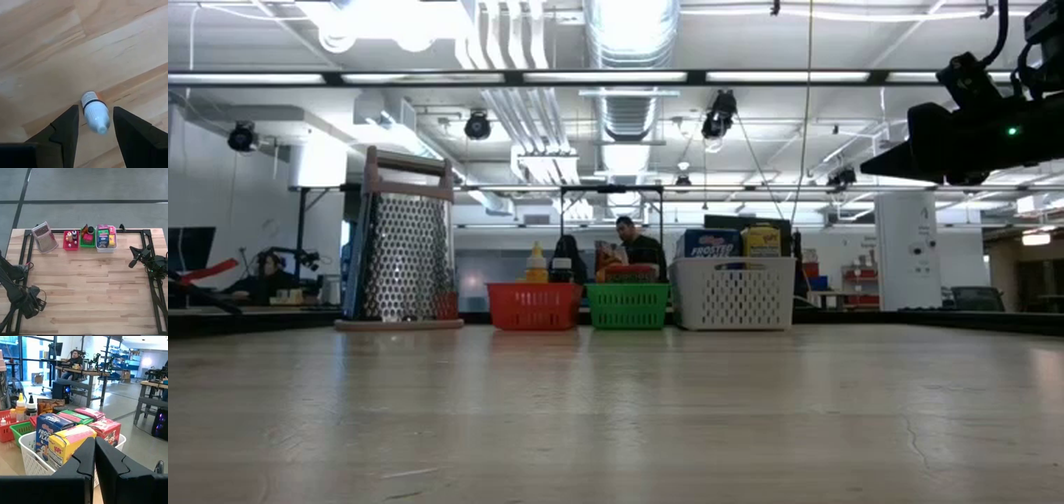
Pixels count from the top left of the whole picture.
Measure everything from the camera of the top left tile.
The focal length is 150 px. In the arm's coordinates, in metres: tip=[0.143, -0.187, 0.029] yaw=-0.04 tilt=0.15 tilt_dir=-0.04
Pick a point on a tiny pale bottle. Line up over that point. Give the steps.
Tiny pale bottle: pixel (95, 114)
Going straight down, the gripper lands at: (96, 111)
Error right in the image: about -0.003 m
Error up in the image: about 0.004 m
Image right, in the arm's axes = (cos(yaw), sin(yaw)) = (cos(-0.04), sin(-0.04)) = (0.999, -0.040)
Image up, in the arm's axes = (-sin(yaw), cos(yaw)) = (0.040, 0.999)
Move = error right * image right + error up * image up = -0.003 * (0.999, -0.040) + 0.004 * (0.040, 0.999) = (-0.003, 0.004) m
Goal = tip + move = (0.143, -0.187) + (-0.003, 0.004) = (0.140, -0.183) m
Distance to move = sqrt((-0.003)^2 + 0.004^2) = 0.005 m
Already lined up (within 0.02 m)? 0.005 < 0.02, so yes
